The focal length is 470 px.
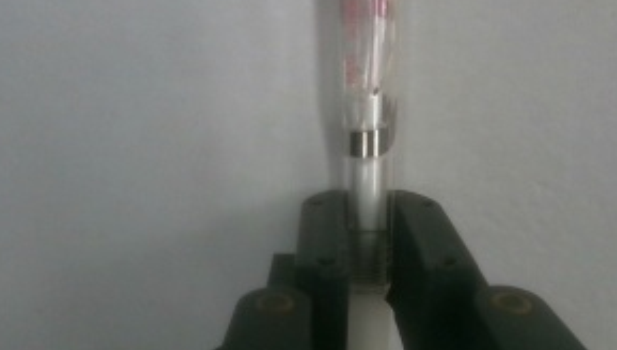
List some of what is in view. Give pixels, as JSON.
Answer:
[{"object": "clear pen", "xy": [366, 37]}]

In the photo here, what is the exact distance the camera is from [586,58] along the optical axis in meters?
0.112

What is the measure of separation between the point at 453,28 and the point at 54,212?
0.098 m

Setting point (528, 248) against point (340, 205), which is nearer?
point (340, 205)

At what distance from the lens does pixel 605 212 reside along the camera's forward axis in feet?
0.389

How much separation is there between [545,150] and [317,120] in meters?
0.058

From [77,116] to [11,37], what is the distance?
19 mm

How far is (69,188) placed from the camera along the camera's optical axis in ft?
0.334

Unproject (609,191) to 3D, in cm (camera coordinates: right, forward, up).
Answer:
(7.9, 11.8, -0.4)

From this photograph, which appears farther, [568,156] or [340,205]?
[568,156]

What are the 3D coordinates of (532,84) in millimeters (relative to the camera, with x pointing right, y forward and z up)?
(54, 111, 22)

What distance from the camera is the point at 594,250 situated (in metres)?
0.120

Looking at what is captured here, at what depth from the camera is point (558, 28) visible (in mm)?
110

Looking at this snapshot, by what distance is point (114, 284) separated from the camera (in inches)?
4.16

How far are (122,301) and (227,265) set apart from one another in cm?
2.5

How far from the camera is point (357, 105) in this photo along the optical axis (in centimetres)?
8.4

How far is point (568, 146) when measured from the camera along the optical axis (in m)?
0.115
